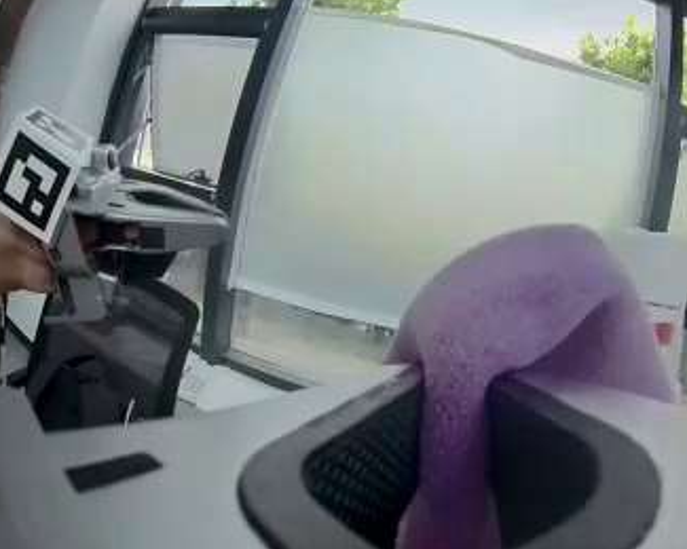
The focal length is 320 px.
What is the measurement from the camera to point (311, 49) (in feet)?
3.996

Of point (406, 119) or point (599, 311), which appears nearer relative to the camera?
point (599, 311)

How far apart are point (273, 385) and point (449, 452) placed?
1478mm

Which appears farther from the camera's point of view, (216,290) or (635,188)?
(216,290)

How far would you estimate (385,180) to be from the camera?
1222 mm

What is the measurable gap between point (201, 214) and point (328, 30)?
4.389 ft

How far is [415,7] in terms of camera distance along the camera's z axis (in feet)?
3.451

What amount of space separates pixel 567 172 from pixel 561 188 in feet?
0.247

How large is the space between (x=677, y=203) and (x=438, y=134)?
1.096 metres

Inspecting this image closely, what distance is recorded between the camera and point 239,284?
1516 mm

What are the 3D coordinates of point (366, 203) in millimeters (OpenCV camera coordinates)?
(85, -279, 1265)

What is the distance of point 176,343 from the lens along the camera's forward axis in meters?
0.734

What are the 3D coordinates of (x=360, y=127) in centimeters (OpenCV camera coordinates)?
(4.5, -58.4, 121.4)

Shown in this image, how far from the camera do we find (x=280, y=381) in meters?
1.456

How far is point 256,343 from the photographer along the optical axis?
1582 mm

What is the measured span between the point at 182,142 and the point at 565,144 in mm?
1836

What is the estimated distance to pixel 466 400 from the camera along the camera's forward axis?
0.092m

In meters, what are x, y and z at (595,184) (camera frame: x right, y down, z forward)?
(0.967, -0.328, 0.949)

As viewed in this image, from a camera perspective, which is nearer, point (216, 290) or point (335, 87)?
point (335, 87)

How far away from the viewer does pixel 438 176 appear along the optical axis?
1.151 m

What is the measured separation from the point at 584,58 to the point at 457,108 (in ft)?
2.043
